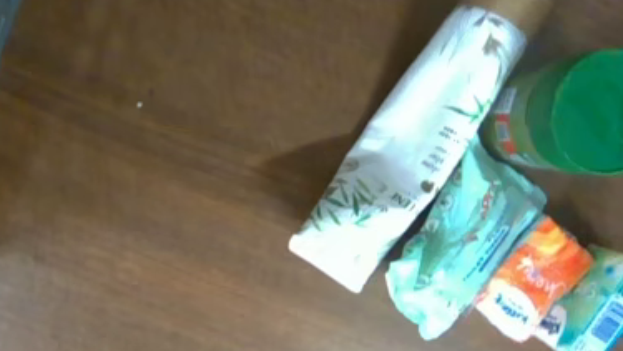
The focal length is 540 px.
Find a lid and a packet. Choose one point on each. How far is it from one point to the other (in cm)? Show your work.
Lid: pixel (612, 108), depth ≈ 27.9 cm
Packet: pixel (489, 203), depth ≈ 33.0 cm
Offset in the image plane ≈ 6.5 cm
Depth offset = 33.0 - 27.9 = 5.1 cm
Total distance = √(offset in the image plane² + depth offset²) = √(6.5² + 5.1²) = 8.3 cm
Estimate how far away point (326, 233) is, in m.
0.328
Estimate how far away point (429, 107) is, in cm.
32.6
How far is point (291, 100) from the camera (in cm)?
35.6
